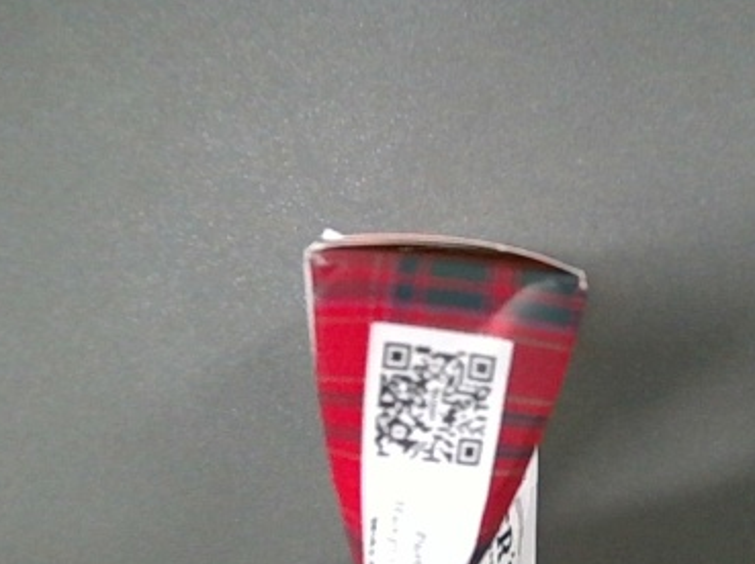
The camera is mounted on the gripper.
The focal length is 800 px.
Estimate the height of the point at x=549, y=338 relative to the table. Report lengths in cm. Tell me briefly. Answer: The point at x=549, y=338 is 9 cm above the table.
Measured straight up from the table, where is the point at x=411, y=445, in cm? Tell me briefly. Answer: The point at x=411, y=445 is 10 cm above the table.
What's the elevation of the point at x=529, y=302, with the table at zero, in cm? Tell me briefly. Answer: Measured up from the table, the point at x=529, y=302 is at 9 cm.
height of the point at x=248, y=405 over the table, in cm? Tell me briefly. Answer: The point at x=248, y=405 is 0 cm above the table.
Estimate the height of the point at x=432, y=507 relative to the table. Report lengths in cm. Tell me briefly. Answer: Measured up from the table, the point at x=432, y=507 is at 10 cm.
